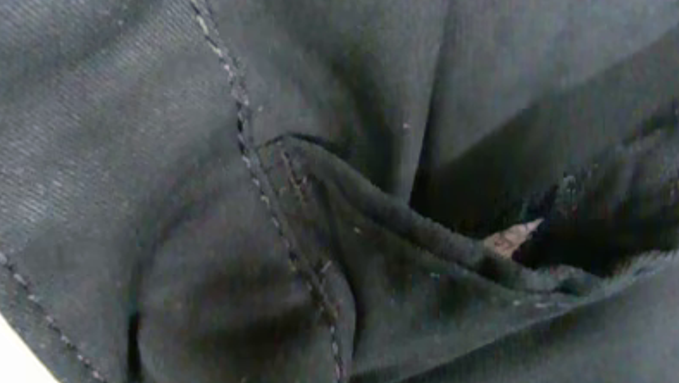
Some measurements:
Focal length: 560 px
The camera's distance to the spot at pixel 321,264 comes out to 108 millimetres.
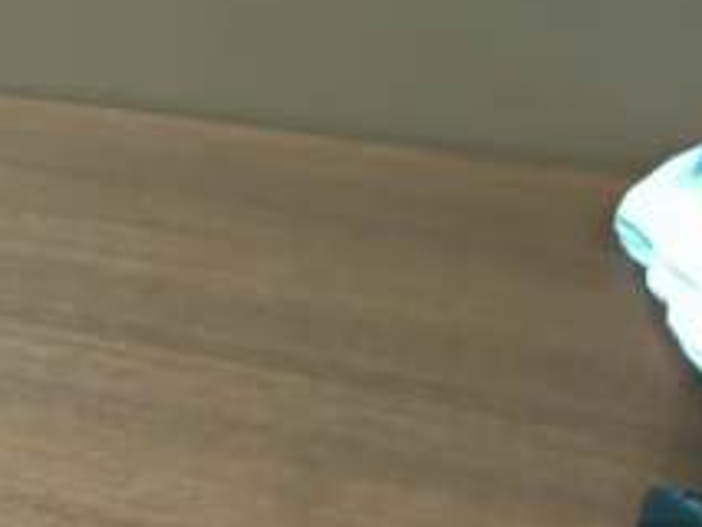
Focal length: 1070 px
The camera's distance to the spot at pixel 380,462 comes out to 395 millimetres.
